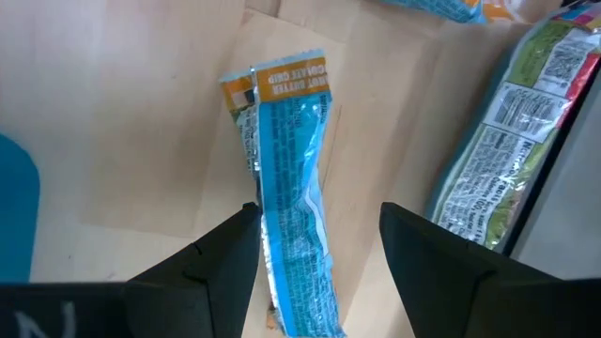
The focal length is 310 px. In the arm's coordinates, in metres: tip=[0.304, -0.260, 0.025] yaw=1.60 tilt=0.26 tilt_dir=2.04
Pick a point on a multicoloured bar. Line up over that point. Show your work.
Multicoloured bar: pixel (507, 150)
Spot straight below the gripper: (319, 210)
Error right in the image ≈ 0.088 m
Error up in the image ≈ 0.019 m
Image right, in the arm's axes = (cos(yaw), sin(yaw)) = (cos(1.60), sin(1.60)) = (-0.029, 1.000)
Image up, in the arm's axes = (-sin(yaw), cos(yaw)) = (-1.000, -0.029)
Move = error right × image right + error up × image up = 0.088 × (-0.029, 1.000) + 0.019 × (-1.000, -0.029) = (-0.022, 0.087) m
Target = tip + move = (0.304, -0.260) + (-0.022, 0.087) = (0.282, -0.173) m
Distance to move = √((-0.022)² + 0.087²) = 0.090 m
Lined up to begin with (within 0.02 m)? 0.090 ≥ 0.02, so no
